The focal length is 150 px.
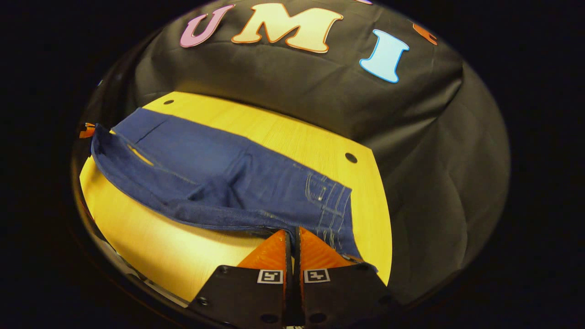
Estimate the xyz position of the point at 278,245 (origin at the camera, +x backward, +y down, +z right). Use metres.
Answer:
(-0.118, 0.064, -0.008)

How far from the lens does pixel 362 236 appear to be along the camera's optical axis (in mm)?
318

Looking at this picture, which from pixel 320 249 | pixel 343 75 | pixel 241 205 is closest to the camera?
pixel 320 249

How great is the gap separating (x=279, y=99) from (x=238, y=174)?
409 millimetres

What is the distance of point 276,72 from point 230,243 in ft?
1.994

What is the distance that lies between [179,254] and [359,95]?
0.737 meters

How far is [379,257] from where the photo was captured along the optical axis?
285mm

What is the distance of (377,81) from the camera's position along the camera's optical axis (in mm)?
372

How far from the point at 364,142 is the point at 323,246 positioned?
0.659 m

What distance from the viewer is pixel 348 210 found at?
0.351 meters

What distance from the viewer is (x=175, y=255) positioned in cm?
16.9

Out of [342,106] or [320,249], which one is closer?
[320,249]

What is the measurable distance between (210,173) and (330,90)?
510mm

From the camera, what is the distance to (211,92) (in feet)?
1.673

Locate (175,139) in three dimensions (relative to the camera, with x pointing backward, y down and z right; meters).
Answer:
(-0.328, -0.129, -0.321)

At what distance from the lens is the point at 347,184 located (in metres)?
0.417

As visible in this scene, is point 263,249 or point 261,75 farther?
point 261,75

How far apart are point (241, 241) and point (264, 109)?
585 millimetres

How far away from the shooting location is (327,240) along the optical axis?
27.4cm

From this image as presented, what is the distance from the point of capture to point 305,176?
38.5 cm

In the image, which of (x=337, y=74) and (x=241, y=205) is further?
(x=337, y=74)

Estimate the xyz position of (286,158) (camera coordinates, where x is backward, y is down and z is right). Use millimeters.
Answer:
(-406, -64, -4)

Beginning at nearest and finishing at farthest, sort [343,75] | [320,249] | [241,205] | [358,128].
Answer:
[320,249] → [241,205] → [343,75] → [358,128]
